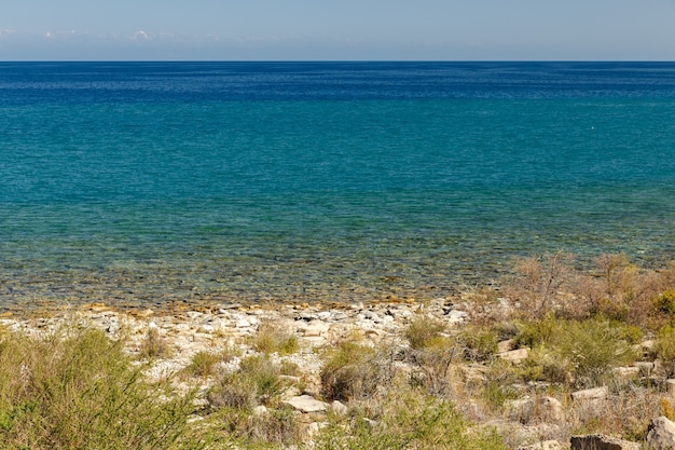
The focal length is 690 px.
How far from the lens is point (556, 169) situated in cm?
3481

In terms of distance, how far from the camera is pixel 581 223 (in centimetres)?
2209

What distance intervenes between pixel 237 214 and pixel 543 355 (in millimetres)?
15698

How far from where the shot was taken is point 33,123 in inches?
2144

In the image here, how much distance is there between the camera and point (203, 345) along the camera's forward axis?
11617 millimetres

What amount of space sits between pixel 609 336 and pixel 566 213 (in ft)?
48.6

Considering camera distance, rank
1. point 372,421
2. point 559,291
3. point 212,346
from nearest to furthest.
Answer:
point 372,421
point 212,346
point 559,291

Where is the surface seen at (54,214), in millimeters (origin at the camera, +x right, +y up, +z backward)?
(-9579, 365, -23266)

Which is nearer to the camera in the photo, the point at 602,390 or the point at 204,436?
the point at 204,436

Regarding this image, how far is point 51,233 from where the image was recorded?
2056 cm

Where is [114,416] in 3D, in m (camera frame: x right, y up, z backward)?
(-1.79, -1.53, -5.52)

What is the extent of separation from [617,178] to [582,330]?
23853mm

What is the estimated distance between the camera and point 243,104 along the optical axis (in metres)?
75.1

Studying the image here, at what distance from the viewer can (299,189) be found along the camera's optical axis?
28750 mm

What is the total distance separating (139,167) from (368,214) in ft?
52.2

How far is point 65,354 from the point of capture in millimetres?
7234

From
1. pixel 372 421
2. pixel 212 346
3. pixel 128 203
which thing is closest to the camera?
pixel 372 421

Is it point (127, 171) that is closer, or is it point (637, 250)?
point (637, 250)

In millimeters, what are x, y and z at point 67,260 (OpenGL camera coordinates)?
(-6949, -915, -17688)

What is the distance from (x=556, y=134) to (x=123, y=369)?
48.9 metres

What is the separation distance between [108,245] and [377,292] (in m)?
8.19

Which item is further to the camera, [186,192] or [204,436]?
[186,192]

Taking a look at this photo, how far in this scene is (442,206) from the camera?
24.9 metres
